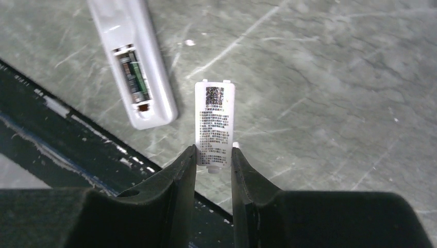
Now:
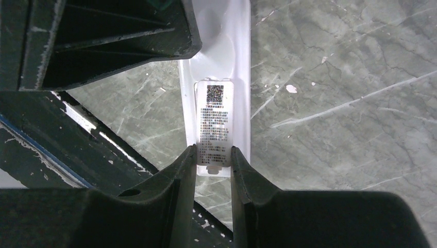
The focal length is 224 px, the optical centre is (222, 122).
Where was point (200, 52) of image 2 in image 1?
[109, 27]
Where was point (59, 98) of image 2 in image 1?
[41, 94]
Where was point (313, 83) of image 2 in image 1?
[203, 34]
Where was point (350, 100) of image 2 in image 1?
[236, 40]
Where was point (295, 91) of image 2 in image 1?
[193, 43]
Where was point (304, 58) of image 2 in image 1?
[190, 15]
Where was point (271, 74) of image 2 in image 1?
[172, 35]
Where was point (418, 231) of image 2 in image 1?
on the gripper
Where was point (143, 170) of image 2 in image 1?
[107, 140]
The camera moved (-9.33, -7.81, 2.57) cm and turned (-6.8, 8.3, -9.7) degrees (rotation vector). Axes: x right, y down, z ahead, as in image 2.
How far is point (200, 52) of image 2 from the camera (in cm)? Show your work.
Same point in image 1: (109, 27)
Lens distortion: small
Corrected for the turn = (109, 27) rotated by (6.8, -8.3, 9.7) degrees = (79, -41)
Disparity in x = 79 - 200 = -121 px
Pixels from centre = 79 - 222 = -143 px
Depth = (focal length × move right - pixels from centre × move ahead) / disparity = (224 × (-9.33) - (-143) × 2.57) / (-121) = (-2089.92 - (-367.51)) / (-121) = -1722.41 / (-121) = 14.2 cm
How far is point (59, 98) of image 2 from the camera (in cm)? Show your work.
Same point in image 1: (41, 94)
Lens distortion: small
Corrected for the turn = (41, 94) rotated by (6.8, -8.3, 9.7) degrees = (-16, 21)
Disparity in y = 21 - 98 = -77 px
Pixels from centre = 21 - 122 = -101 px
Depth = (focal length × move down - pixels from centre × move ahead) / disparity = (224 × (-7.81) - (-101) × 2.57) / (-77) = (-1749.44 - (-259.57)) / (-77) = -1489.87 / (-77) = 19.3 cm
